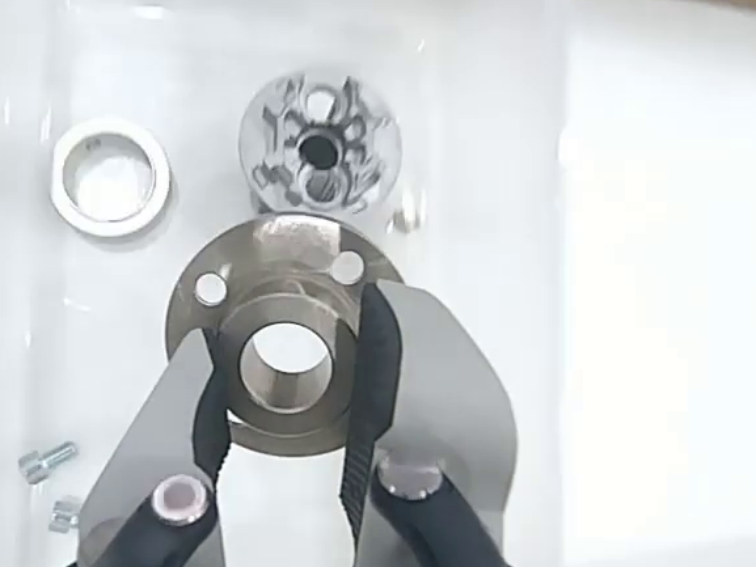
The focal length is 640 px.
What gripper opening do I need for the round metal flange at [130, 207]? Reply in plain English. Answer: The round metal flange at [130, 207]: about 4.8 cm.
In this picture, how far from the camera is the round metal flange at [130, 207]? Reply in plain English. Answer: The camera is 26.7 cm from the round metal flange at [130, 207].
